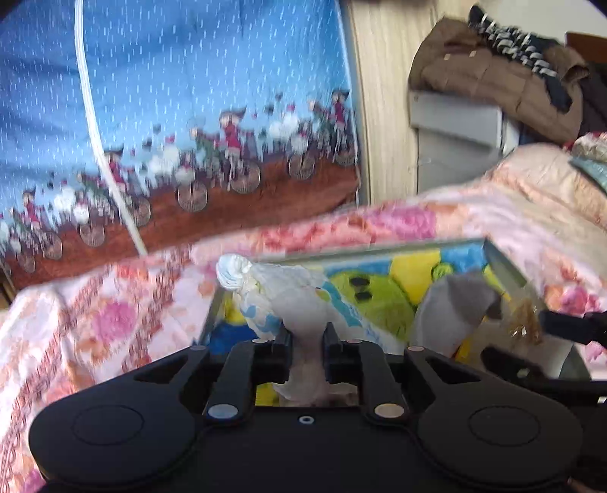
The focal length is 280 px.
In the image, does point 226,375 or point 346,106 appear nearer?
point 226,375

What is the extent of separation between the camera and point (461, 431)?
0.153ft

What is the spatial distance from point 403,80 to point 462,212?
677 millimetres

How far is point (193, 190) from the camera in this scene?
769 millimetres

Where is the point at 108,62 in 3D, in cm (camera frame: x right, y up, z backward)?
(-54.1, 54.2, -47.8)

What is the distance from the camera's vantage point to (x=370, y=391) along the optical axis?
68mm

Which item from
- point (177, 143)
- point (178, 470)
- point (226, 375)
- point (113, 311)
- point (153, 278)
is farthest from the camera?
point (177, 143)

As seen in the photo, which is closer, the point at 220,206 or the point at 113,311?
the point at 113,311

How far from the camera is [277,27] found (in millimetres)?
610

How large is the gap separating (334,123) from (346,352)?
0.873m

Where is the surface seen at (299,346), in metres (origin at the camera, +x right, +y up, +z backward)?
(-0.004, -0.042, -0.134)

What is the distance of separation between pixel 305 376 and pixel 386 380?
0.071 meters

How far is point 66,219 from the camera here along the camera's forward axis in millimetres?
649

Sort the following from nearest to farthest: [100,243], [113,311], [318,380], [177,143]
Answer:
[318,380] < [113,311] < [177,143] < [100,243]

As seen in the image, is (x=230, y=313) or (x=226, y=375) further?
(x=230, y=313)

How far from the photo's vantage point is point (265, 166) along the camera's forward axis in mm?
815

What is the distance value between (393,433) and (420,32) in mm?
1126

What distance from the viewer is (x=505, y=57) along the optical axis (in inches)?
19.80

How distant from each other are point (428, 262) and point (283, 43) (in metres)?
0.743

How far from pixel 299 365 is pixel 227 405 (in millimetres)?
77

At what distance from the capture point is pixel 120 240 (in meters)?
0.759

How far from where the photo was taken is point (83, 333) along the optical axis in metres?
0.292

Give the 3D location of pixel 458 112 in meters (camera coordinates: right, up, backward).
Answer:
(0.423, 0.417, -0.633)
